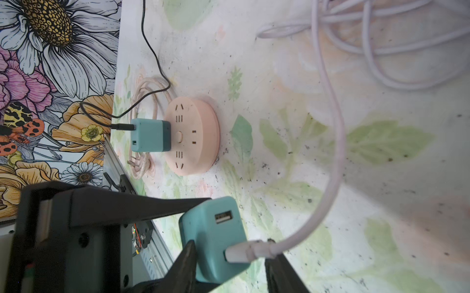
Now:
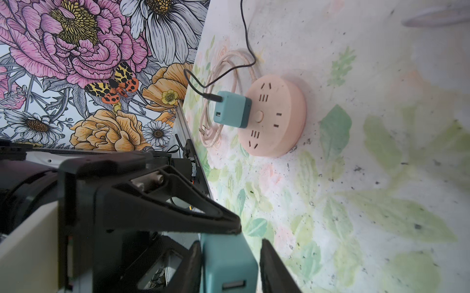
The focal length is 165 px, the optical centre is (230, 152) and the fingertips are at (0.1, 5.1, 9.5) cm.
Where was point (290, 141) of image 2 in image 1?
[211, 154]
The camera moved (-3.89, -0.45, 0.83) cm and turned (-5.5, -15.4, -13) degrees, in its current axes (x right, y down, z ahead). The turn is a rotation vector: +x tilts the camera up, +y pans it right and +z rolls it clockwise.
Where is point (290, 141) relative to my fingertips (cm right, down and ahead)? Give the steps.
Same point in image 1: (211, 154)
Lens distortion: small
With the camera's turn undone = (211, 154) rotated by (5.5, 15.4, 13) degrees = (257, 139)
Shift in x = 257 - 290 = -33 px
Pixels from centre = 257 - 230 = 27 px
Depth = (focal length * move right - pixels from centre * move ahead) / shift = (165 * (-3.89) - 27 * 0.83) / (-33) = (-641.85 - 22.41) / (-33) = -664.26 / (-33) = 20.1 cm
Right of the camera = (x - centre x) * depth / focal length = (290 - 230) * 20.1 / 165 = 7.3 cm
Down from the camera = (y - centre y) * depth / focal length = (141 - 152) * 20.1 / 165 = -1.3 cm
Offset = (right, down, depth) - fingertips = (7.3, -1.3, 20.1) - (0.1, 5.1, 9.5) = (7.2, -6.4, 10.6) cm
Between the fingers? no
